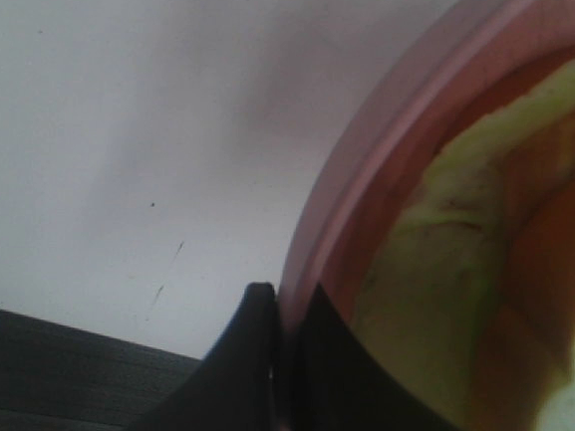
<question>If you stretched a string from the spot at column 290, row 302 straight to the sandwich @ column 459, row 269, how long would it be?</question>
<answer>about 5.0 centimeters</answer>
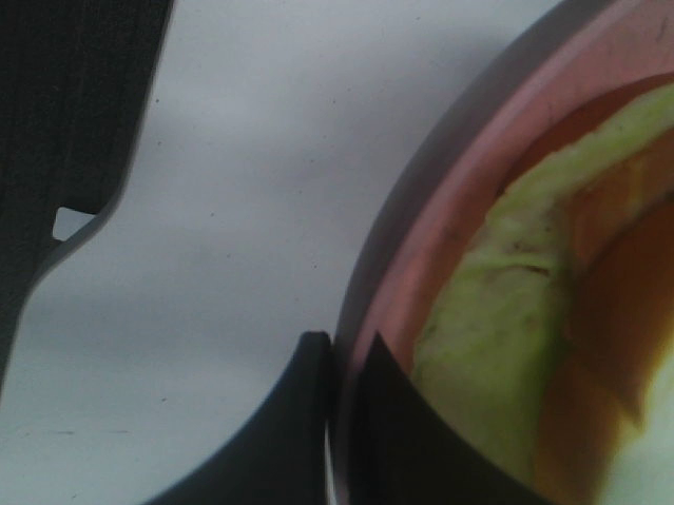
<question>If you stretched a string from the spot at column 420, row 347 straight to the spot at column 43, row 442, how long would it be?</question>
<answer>about 20.9 centimeters</answer>
